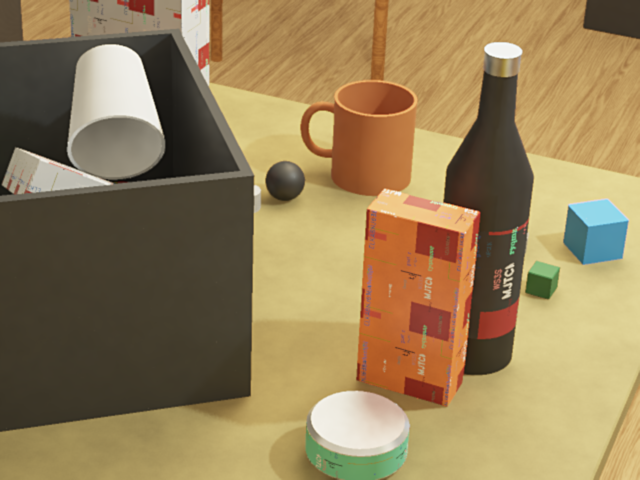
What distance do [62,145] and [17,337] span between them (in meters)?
0.301

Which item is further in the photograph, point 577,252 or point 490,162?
point 577,252

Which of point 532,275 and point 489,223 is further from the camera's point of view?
point 532,275

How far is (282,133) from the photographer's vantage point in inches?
70.10

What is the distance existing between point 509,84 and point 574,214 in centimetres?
32.6

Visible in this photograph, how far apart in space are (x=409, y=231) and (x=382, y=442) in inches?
6.88

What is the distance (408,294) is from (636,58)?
258.9cm

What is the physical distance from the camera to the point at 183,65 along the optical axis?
4.685 ft

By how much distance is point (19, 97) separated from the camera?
57.47 inches

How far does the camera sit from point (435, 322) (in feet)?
4.287

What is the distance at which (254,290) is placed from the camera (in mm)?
1493

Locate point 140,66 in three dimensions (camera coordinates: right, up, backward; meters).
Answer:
(-0.164, 0.158, -1.407)

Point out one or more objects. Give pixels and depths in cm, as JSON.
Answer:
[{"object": "cube", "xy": [595, 231], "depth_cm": 153.9}, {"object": "cup", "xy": [113, 95], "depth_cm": 135.1}]

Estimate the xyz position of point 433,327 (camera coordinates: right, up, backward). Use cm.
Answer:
(9.6, -7.4, -131.0)

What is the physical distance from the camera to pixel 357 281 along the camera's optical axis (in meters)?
1.514

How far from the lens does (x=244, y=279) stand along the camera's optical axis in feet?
4.208

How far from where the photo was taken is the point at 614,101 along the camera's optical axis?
353.8 centimetres
